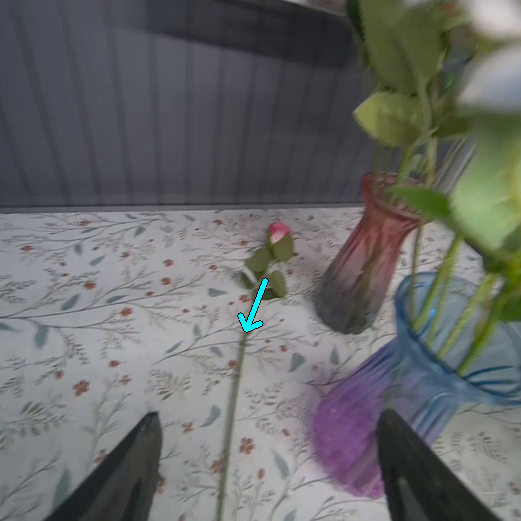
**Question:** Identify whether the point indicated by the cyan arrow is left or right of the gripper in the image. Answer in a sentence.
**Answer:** Aligning the TCP with the point indicated by the cyan arrow requires a shift to the left.

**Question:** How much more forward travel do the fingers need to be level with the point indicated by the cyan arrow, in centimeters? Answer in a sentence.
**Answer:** Measured along the approach axis, the fingertips are short of the point indicated by the cyan arrow by 28.1 centimeters.

